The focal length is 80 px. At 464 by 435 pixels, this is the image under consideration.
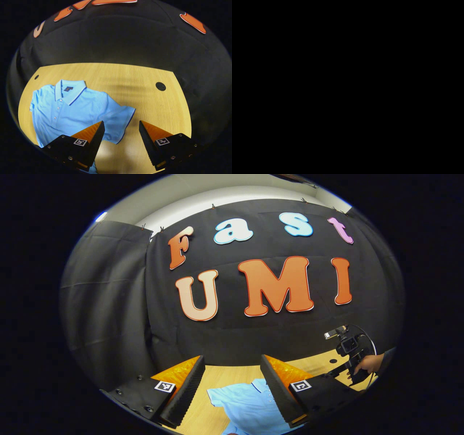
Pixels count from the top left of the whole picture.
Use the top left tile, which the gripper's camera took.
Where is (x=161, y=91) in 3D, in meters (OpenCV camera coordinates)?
(0.186, 0.018, 0.278)

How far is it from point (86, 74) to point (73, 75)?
7.2 cm

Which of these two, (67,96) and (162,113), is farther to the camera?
(67,96)

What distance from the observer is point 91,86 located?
293mm

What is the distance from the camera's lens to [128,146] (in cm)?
15.2

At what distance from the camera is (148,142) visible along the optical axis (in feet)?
0.23

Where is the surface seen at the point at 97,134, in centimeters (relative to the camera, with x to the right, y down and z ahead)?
(-2.9, 8.1, 9.3)

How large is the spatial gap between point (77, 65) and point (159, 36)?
429 millimetres

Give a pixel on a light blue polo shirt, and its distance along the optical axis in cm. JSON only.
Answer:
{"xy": [71, 108], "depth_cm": 22.0}

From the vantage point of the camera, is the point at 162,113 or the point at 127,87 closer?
the point at 162,113

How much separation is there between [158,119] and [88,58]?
438 millimetres

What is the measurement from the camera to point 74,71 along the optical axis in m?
0.36

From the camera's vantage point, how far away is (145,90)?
0.916 feet

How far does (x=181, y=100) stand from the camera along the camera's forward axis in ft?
0.80

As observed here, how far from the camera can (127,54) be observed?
1.046 feet

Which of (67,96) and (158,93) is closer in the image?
(67,96)

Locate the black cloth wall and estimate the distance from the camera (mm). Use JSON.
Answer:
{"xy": [119, 43], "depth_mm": 268}

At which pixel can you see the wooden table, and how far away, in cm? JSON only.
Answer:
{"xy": [149, 106], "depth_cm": 23.6}

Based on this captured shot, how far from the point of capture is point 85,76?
333mm

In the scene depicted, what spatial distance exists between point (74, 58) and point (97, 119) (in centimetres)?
38.1
